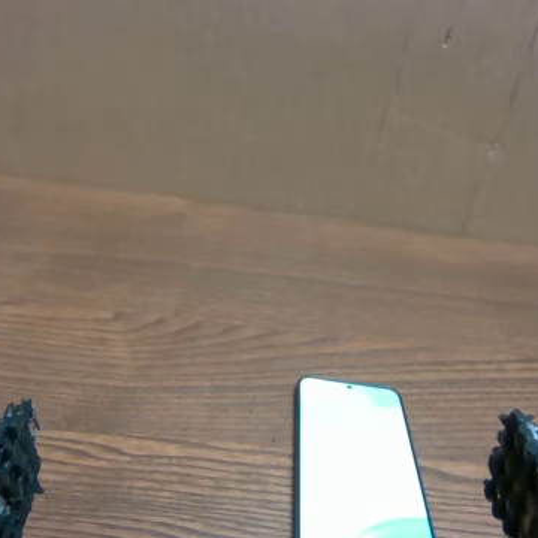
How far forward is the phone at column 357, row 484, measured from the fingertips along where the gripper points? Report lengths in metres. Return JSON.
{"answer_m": 0.127}
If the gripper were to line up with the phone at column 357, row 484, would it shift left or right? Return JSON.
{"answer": "right"}
